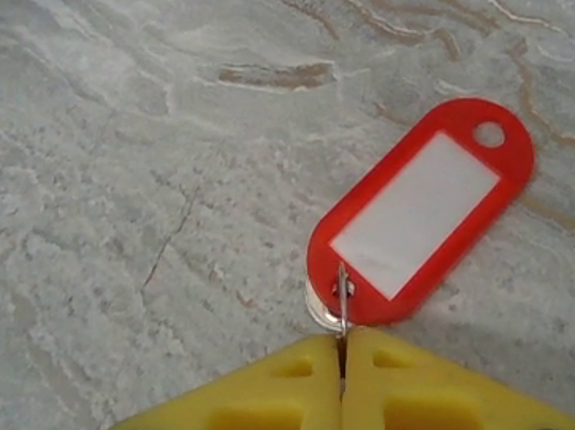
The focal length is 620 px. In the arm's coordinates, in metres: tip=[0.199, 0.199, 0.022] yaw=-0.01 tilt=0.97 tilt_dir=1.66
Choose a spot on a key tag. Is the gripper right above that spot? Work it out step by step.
Key tag: at (407, 222)
Where the gripper would land: (348, 373)
Error right in the image ≈ 0.012 m
Error up in the image ≈ 0.024 m
Image right, in the arm's axes = (cos(yaw), sin(yaw)) = (cos(-0.01), sin(-0.01)) = (1.000, -0.010)
Image up, in the arm's axes = (-sin(yaw), cos(yaw)) = (0.010, 1.000)
Move = error right × image right + error up × image up = 0.012 × (1.000, -0.010) + 0.024 × (0.010, 1.000) = (0.012, 0.024) m
New position = tip + move = (0.199, 0.199) + (0.012, 0.024) = (0.211, 0.223) m
Distance to move = √(0.012² + 0.024²) = 0.027 m
Lined up (within 0.02 m)? 0.027 ≥ 0.02, so no
